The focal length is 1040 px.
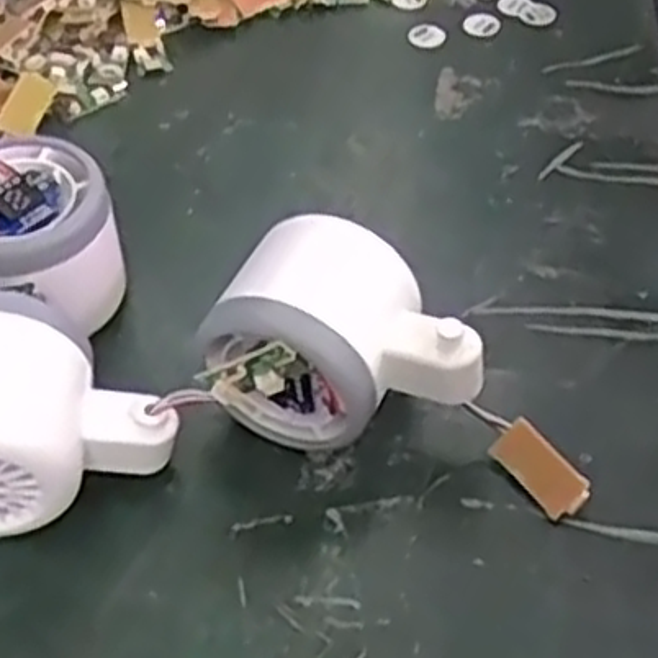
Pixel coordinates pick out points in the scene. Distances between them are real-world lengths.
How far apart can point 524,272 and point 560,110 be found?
0.330ft

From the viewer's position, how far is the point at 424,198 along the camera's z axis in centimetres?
40.4

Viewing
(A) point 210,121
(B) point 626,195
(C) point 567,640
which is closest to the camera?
(C) point 567,640

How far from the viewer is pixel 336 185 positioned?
419 mm

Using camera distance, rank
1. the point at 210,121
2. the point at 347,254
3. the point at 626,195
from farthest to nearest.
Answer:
the point at 210,121, the point at 626,195, the point at 347,254

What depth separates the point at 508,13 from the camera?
0.497m

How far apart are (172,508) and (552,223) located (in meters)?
0.182

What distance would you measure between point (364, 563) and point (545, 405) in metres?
0.082

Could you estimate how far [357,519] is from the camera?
0.322 metres

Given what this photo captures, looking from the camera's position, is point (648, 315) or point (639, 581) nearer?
point (639, 581)

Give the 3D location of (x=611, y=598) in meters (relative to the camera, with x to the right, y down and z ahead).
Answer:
(0.082, 0.078, 0.302)

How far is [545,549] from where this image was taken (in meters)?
0.313

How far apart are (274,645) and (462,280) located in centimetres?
15.1

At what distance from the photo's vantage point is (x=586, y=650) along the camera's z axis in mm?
291

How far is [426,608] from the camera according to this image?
0.993ft

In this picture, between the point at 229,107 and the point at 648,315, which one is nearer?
the point at 648,315

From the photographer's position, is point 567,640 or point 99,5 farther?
point 99,5

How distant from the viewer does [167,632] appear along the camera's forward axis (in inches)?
11.87

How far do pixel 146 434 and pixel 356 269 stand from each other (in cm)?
8.1

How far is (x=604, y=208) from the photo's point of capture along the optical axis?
0.406 metres

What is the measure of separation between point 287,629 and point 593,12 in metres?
0.328

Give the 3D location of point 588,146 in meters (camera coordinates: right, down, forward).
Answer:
(0.108, -0.076, 0.430)

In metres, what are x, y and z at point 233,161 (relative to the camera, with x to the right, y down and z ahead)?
(-0.040, -0.070, 0.433)
